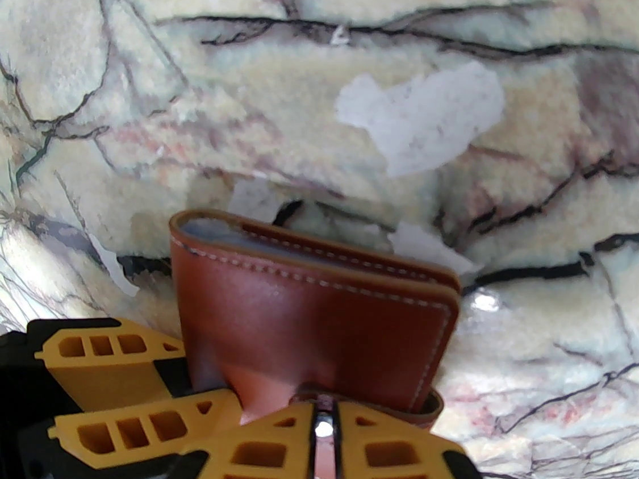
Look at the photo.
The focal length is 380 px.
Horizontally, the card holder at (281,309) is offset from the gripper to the left.
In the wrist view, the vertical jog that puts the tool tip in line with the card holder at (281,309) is 2 cm up.
